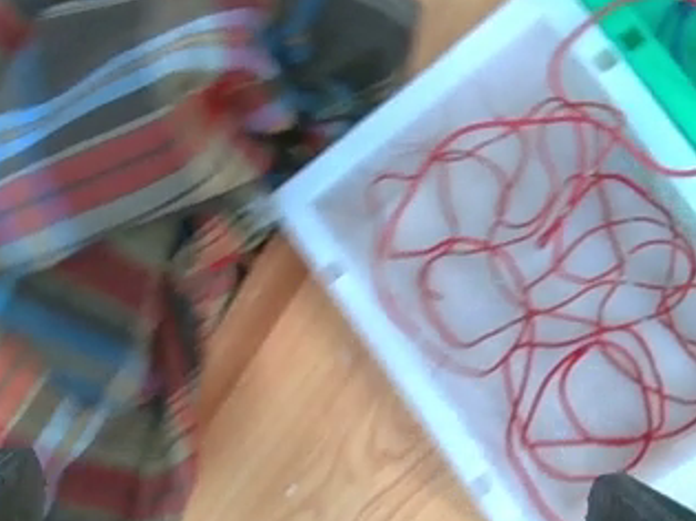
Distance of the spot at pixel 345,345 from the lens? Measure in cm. Around 41.2 centimetres
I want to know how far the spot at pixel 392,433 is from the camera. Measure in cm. Around 40.4 centimetres
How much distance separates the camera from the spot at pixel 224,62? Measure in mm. Around 298 millimetres
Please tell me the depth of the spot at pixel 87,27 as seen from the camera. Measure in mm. Around 326 millimetres
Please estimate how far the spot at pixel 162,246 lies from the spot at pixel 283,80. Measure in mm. Around 70 millimetres
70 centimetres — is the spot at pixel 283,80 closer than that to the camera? Yes
